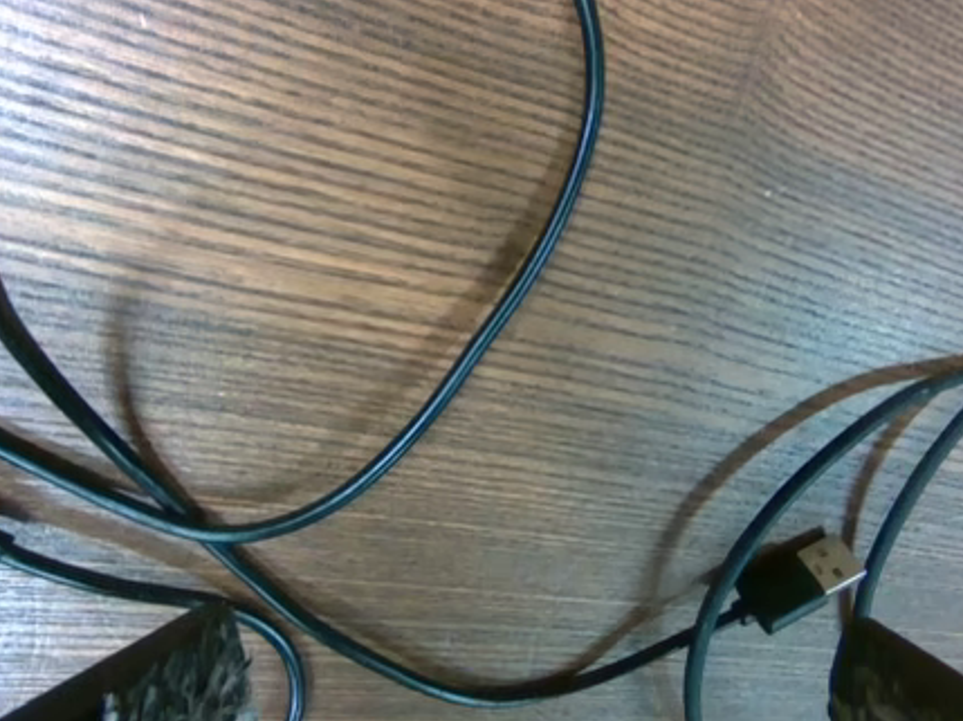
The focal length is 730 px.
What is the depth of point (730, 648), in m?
0.182
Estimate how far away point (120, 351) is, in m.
0.121
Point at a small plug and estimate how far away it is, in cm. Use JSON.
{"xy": [806, 569], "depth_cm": 17.2}
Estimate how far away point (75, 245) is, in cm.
11.5
